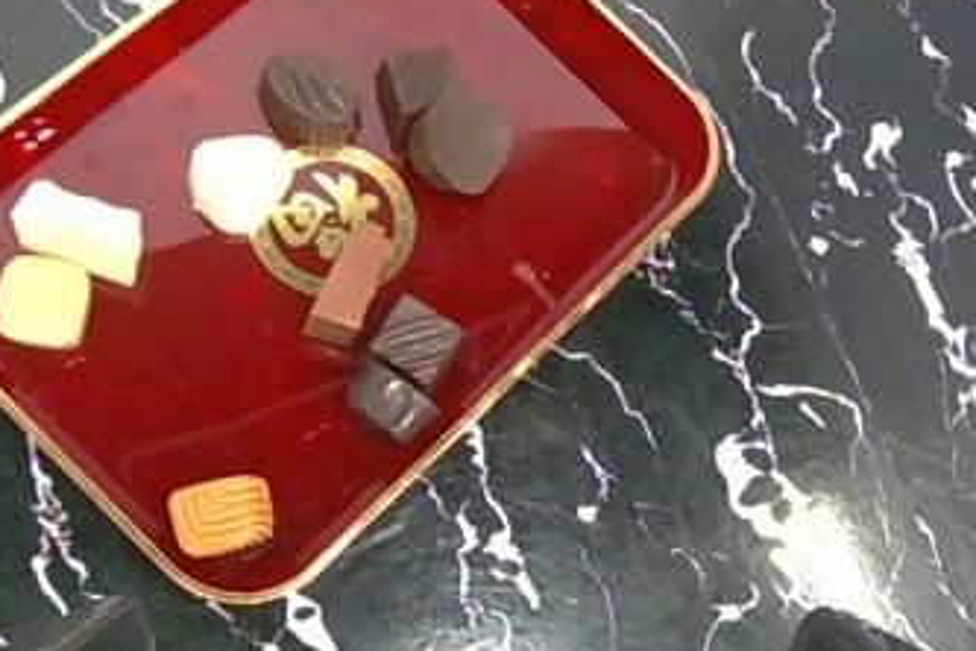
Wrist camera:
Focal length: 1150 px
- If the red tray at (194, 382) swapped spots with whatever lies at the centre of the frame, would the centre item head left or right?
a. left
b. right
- a
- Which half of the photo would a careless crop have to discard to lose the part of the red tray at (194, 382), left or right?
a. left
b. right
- a
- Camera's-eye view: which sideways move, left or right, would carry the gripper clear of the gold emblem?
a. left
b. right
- b
